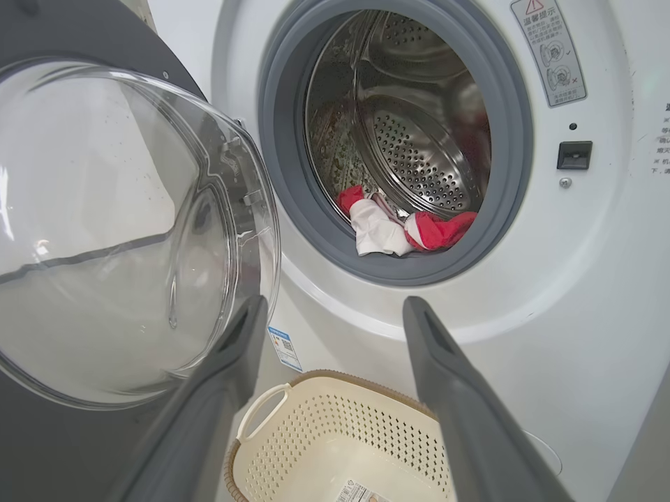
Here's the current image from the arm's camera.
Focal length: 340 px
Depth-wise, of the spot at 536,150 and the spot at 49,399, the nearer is the spot at 49,399.
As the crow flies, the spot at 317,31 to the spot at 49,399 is thirty-seven centimetres.
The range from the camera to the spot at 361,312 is forty-nine centimetres.
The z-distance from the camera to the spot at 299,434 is fifty-three centimetres.
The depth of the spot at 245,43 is thirty-eight centimetres.
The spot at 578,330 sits thirty centimetres from the camera.
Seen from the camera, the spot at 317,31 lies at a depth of thirty-three centimetres.
